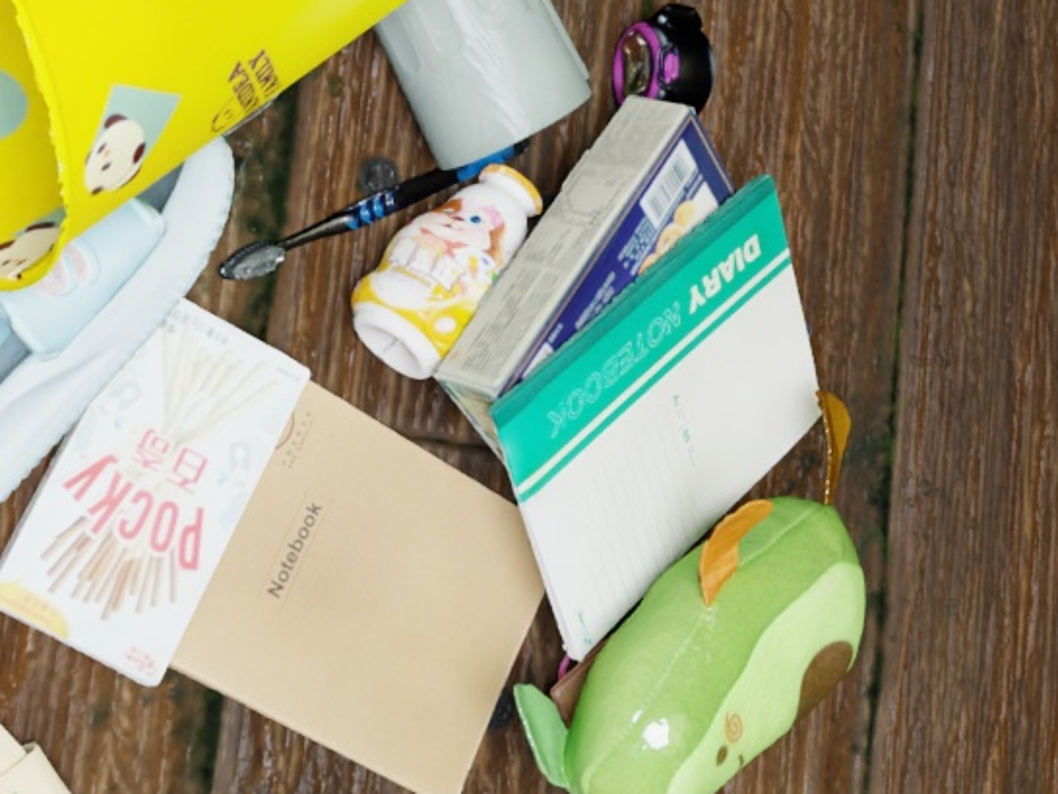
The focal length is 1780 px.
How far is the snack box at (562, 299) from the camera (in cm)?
88.3
